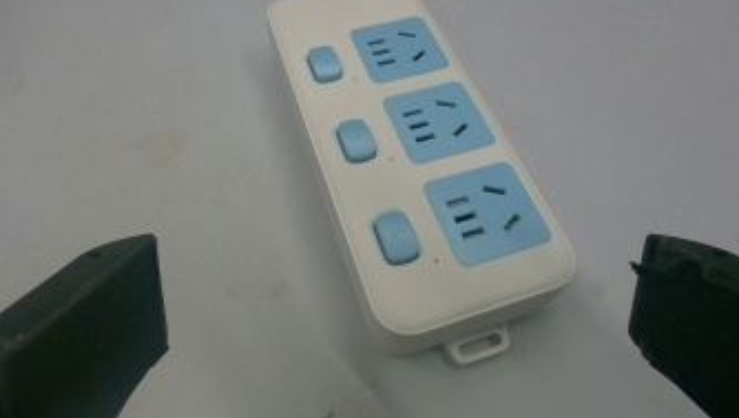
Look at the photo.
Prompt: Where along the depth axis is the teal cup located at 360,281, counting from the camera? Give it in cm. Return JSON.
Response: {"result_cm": null}

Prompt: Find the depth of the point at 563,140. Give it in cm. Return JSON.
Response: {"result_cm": 21.8}

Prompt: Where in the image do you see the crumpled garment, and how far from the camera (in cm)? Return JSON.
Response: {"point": null, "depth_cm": null}

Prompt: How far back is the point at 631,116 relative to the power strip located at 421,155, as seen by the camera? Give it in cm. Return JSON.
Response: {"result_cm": 5.1}

